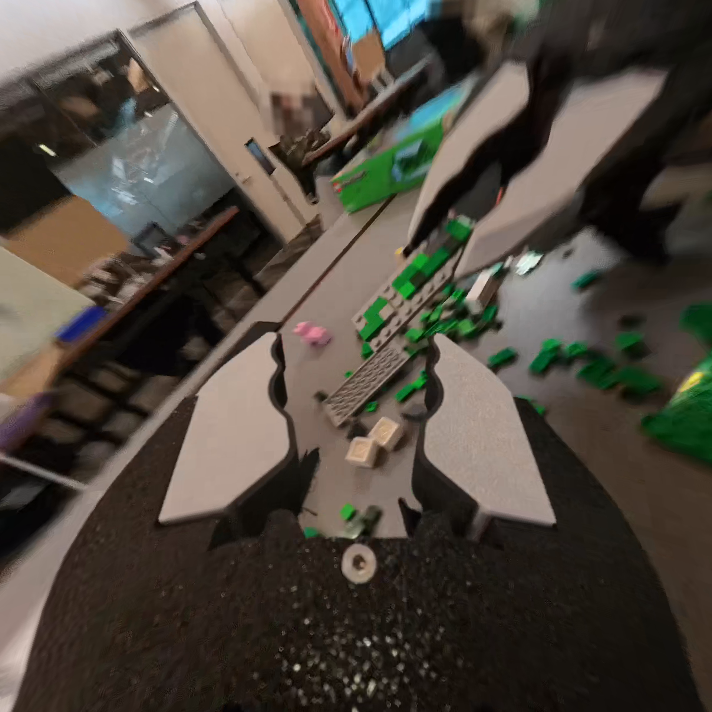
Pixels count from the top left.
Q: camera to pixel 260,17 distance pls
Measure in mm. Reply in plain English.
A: I'd estimate 3600 mm.
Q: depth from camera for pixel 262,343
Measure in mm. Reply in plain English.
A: Somewhere near 116 mm.
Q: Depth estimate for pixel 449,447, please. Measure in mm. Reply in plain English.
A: About 74 mm.
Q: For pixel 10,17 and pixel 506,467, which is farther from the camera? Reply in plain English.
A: Pixel 10,17 is further away.
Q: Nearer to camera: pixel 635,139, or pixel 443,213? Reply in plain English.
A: The closer one is pixel 635,139.
